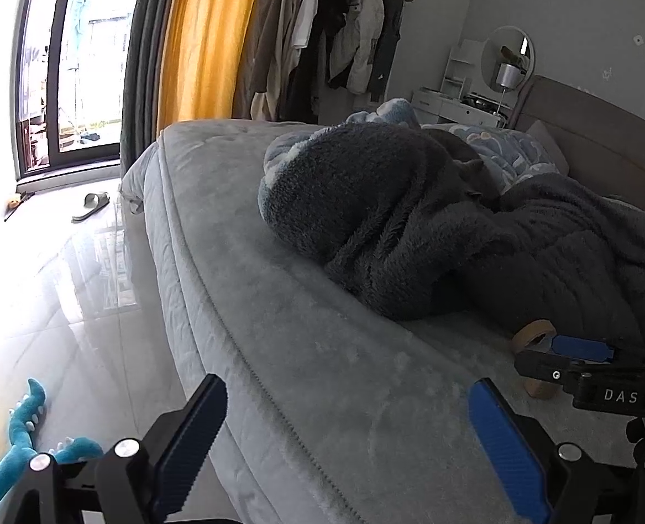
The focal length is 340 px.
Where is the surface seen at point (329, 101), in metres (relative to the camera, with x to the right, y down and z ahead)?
(0.032, -1.028, 2.015)

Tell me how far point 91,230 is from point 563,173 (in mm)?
2272

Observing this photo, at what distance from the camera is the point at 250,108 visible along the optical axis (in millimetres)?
1634

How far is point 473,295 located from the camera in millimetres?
334

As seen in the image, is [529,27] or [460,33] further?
[460,33]

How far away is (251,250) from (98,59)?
1.970 m

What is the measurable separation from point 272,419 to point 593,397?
0.213 m

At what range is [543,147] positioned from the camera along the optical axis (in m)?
1.374

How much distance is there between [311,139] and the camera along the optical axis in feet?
1.096

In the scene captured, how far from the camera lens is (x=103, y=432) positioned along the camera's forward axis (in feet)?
1.778

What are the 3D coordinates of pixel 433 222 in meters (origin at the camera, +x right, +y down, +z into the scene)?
(0.100, -0.037, 0.299)

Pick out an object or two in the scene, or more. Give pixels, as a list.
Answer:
- blue toy-like stick (17, 464)

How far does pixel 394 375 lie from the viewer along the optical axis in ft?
0.866

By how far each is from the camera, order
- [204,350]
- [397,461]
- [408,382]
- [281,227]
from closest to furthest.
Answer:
[397,461] < [408,382] < [204,350] < [281,227]

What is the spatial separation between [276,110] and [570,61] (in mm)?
1889

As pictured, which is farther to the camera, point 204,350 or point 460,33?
point 460,33

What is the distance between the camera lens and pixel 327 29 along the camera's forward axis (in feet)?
4.791

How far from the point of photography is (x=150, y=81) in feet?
4.387
